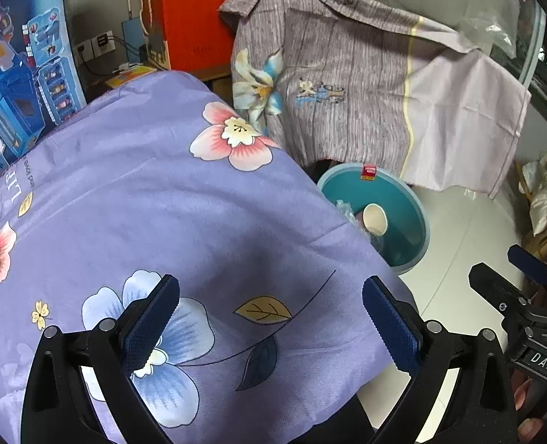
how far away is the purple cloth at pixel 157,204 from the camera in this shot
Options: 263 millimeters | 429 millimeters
263 millimeters
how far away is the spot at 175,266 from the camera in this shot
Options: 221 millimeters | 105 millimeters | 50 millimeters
221 millimeters
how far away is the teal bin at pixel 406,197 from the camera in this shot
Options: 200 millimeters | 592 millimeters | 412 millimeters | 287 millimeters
412 millimeters
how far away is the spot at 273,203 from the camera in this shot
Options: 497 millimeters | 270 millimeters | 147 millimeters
270 millimeters
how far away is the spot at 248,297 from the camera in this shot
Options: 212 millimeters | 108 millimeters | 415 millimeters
212 millimeters
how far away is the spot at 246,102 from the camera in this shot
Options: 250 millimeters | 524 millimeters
524 millimeters
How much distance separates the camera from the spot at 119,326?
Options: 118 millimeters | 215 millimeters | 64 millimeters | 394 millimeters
64 millimeters
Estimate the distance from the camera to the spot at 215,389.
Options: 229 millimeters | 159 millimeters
159 millimeters
